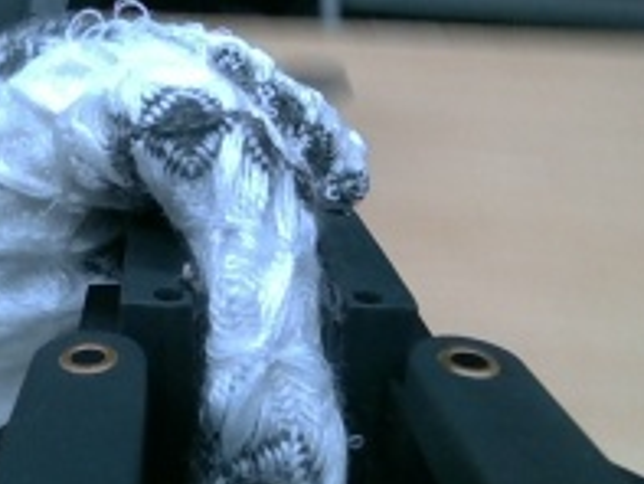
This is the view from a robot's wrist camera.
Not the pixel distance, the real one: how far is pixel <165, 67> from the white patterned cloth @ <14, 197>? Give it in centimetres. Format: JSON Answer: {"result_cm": 2.8}
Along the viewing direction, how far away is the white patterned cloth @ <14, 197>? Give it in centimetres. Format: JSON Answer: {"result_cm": 9.3}
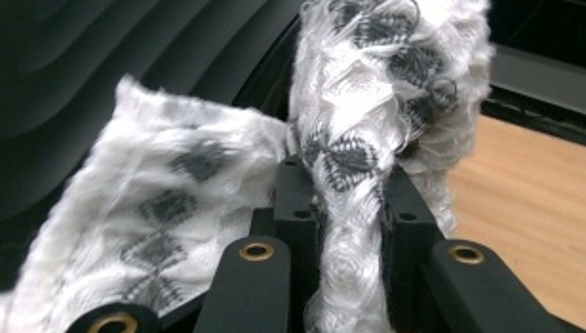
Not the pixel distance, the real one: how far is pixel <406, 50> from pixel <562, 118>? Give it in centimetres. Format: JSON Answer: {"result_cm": 164.4}
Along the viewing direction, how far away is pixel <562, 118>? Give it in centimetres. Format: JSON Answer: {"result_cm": 144.4}
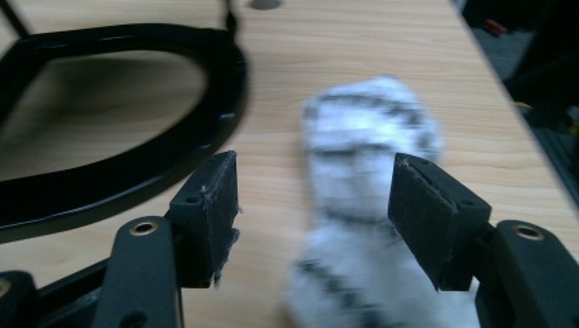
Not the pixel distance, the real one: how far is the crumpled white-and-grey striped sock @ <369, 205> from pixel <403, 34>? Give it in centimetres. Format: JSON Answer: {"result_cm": 25.3}
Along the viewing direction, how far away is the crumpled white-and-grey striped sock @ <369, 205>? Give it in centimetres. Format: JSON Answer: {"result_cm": 15.9}
